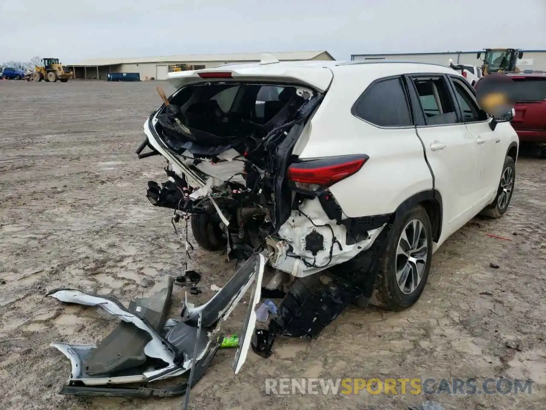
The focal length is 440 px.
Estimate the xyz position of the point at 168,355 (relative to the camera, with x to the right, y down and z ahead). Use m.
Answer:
(-0.66, 0.95, 2.79)

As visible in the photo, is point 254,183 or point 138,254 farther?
point 138,254

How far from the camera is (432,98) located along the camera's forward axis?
391 centimetres

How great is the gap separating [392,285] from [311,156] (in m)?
1.24

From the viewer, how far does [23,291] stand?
3.88 m

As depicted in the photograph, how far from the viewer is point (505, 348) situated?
3090 millimetres

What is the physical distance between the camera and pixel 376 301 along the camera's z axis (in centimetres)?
340

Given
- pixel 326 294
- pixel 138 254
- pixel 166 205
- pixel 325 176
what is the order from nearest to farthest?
pixel 325 176 → pixel 326 294 → pixel 166 205 → pixel 138 254

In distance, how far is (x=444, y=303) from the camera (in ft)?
12.1

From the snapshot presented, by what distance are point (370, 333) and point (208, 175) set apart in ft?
5.61

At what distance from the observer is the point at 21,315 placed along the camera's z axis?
138 inches

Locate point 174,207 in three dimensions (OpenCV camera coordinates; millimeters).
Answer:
(-844, 20, 3785)

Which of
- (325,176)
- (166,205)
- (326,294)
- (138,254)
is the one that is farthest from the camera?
(138,254)

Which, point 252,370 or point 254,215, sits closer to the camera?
point 252,370

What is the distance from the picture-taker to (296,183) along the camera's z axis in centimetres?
271

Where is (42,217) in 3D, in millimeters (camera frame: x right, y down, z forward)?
(-2980, 163, 5723)

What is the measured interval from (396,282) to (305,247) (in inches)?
35.8

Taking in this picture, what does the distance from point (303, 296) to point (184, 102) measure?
1908mm

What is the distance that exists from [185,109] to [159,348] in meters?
1.93

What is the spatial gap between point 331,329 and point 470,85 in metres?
3.14

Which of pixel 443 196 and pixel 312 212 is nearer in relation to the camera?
pixel 312 212

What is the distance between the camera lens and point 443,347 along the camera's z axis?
10.2ft

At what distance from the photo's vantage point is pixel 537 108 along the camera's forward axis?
28.9 feet
